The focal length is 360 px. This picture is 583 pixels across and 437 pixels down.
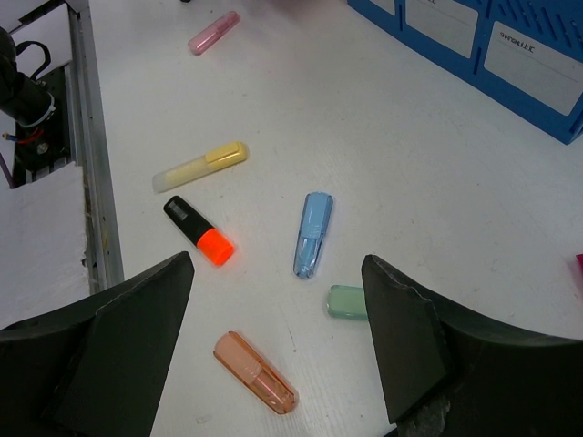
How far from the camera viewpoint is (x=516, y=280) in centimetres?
28.1

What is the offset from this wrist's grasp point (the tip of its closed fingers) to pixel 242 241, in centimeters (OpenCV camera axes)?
(-4.4, 0.2, 21.8)

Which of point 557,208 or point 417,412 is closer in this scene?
point 417,412

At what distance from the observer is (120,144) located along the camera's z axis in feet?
1.586

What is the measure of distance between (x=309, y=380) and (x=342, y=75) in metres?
0.333

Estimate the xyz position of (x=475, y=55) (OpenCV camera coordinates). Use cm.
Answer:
(17.2, -15.9, 33.2)

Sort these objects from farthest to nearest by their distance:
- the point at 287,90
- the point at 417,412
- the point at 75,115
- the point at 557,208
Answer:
the point at 75,115
the point at 287,90
the point at 557,208
the point at 417,412

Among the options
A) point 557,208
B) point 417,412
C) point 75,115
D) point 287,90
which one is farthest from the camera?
point 75,115

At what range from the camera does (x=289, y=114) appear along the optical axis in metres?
0.418

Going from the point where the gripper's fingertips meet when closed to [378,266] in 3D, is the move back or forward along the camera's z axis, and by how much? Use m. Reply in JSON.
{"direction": "back", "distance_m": 0.020}

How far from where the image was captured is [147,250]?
397mm

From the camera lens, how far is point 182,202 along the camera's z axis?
0.396 metres

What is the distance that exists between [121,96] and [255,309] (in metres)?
0.398

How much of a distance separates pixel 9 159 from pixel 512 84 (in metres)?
0.679

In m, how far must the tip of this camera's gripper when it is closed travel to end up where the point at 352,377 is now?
0.183

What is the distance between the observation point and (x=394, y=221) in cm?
33.0

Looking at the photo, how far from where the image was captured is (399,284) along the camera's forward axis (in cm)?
10.9

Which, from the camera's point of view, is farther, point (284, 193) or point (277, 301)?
point (284, 193)

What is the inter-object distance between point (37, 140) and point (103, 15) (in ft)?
0.923

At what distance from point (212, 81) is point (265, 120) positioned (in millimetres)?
117

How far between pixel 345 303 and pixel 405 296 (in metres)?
0.208

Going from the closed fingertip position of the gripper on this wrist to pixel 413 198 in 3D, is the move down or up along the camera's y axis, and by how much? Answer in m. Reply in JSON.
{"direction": "up", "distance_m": 0.040}

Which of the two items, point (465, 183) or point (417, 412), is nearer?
point (417, 412)

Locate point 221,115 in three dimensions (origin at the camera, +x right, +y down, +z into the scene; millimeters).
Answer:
(-88, -137, 450)

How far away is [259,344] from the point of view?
0.320 meters

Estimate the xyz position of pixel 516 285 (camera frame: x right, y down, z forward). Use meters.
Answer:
(0.178, 0.049, 0.280)

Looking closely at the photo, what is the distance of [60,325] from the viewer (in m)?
0.075
